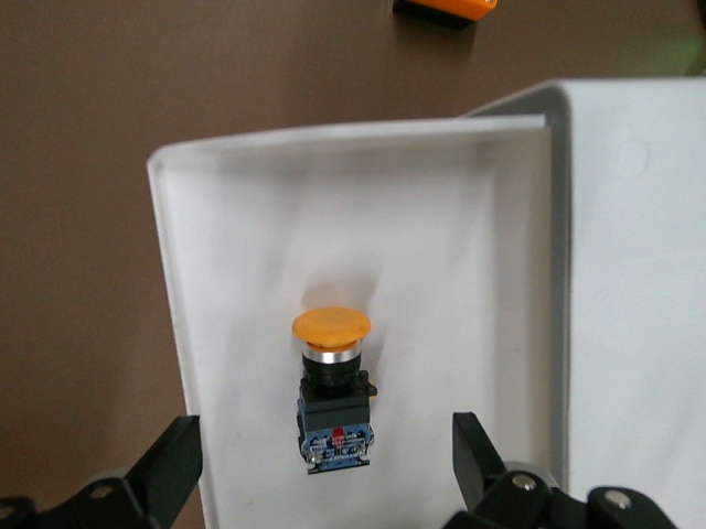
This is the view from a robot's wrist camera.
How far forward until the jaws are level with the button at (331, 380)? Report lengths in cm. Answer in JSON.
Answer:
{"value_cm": 5.0}
